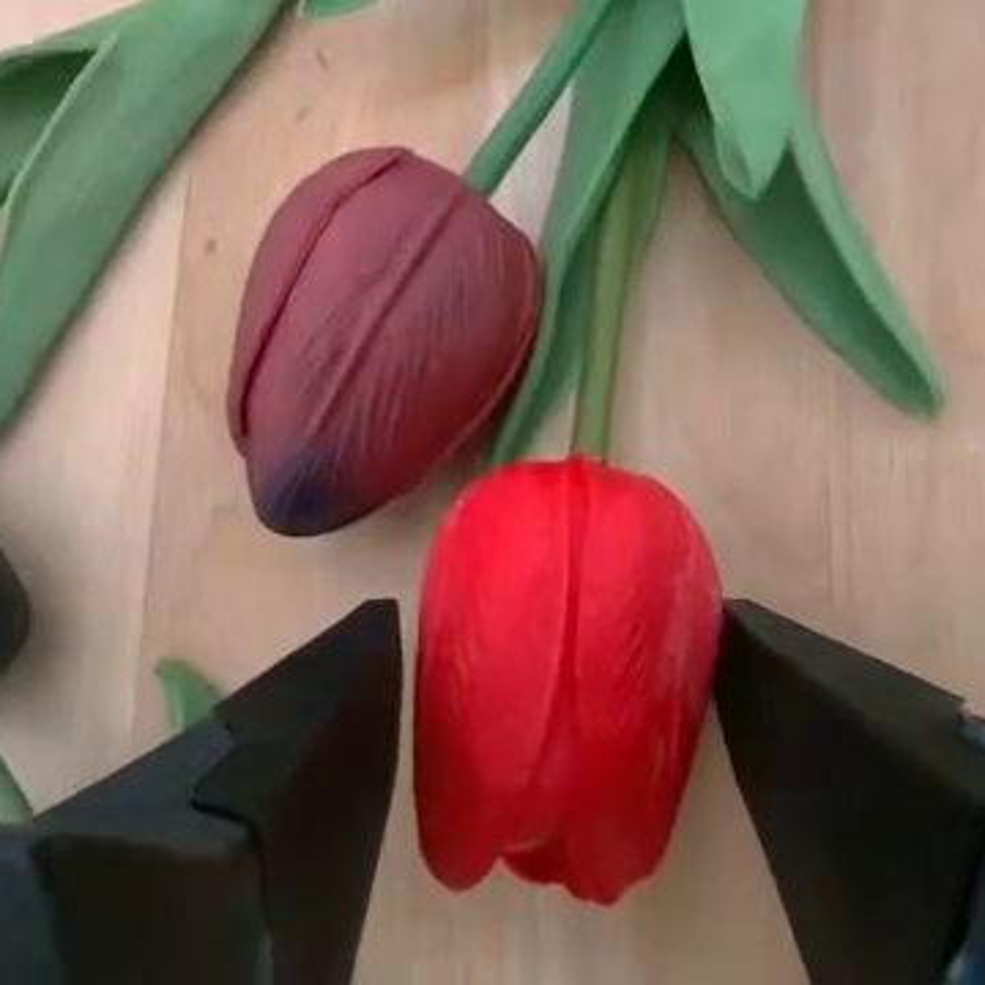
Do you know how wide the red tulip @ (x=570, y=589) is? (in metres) About 0.031 m.
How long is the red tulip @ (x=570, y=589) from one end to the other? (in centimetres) It comes to about 4.6 cm.
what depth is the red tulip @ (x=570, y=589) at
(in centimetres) Approximately 9.0 cm.
